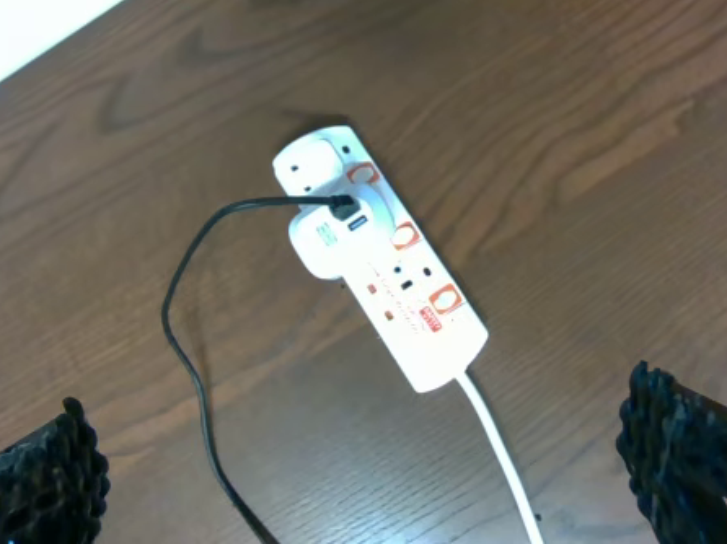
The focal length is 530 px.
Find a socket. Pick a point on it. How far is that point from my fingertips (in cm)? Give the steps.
Where the fingertips would meet: at (341, 442), depth ~ 9.5 cm
Socket: at (364, 245), depth ~ 35.2 cm
Forward = object depth - fingertip depth = 35.2 - 9.5 = 25.7 cm
Right of the fingertips ~ 1.5 cm
Down from the fingertips ~ -3.7 cm
Straight-line distance = sqrt(forward**2 + right**2 + down**2) = sqrt(25.7**2 + 1.5**2 + (-3.7)**2) = 26.0 cm
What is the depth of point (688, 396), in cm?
7.8
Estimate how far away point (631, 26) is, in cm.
40.5
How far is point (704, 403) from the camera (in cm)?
7.6
